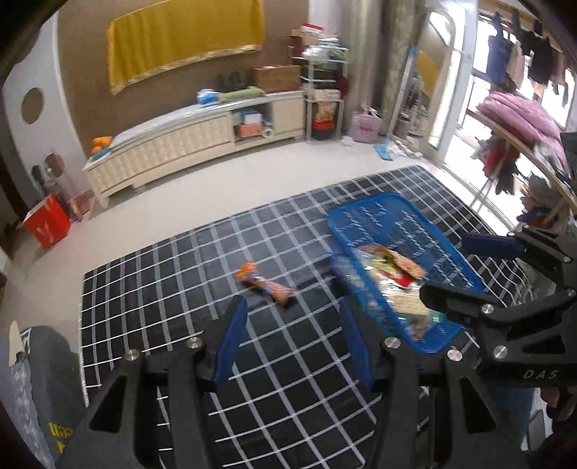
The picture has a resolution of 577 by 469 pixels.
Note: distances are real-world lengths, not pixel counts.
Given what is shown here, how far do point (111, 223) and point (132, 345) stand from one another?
1.268 metres

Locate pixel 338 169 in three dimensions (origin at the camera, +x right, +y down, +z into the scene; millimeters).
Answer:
(317, -498, 1444)

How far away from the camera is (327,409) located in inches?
10.17

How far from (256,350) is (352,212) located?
279 mm

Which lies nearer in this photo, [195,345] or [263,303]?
[195,345]

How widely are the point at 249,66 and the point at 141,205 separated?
133.9cm

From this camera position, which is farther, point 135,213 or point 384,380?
point 135,213

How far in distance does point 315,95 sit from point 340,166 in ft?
1.976

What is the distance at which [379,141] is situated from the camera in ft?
5.740

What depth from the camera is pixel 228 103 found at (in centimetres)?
125.7

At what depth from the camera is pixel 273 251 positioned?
0.450 meters

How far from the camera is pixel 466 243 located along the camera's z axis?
0.142 meters

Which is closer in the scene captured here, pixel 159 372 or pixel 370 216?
pixel 159 372

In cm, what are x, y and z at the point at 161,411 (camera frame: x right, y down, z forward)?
(-21.5, 27.8, 23.4)

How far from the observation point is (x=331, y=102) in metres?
1.501

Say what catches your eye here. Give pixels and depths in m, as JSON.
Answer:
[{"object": "blue basket", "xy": [387, 220], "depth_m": 0.408}, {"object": "black grid mat", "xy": [180, 289], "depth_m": 0.389}]

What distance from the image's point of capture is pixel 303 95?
1.429 metres

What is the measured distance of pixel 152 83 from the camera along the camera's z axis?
1.069m
